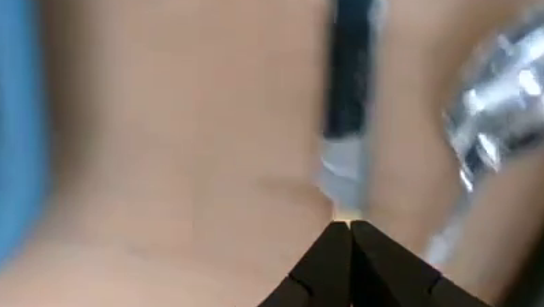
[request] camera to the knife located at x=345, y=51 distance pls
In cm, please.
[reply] 13.9 cm.
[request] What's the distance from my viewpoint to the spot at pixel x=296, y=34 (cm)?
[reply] 13.7 cm.
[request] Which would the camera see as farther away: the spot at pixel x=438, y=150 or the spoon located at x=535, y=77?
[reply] The spot at pixel x=438, y=150.
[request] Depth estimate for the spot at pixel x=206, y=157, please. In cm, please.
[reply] 15.6 cm.
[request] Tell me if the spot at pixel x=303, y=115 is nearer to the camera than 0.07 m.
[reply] No.
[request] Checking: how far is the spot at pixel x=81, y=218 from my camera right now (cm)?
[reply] 16.7 cm.
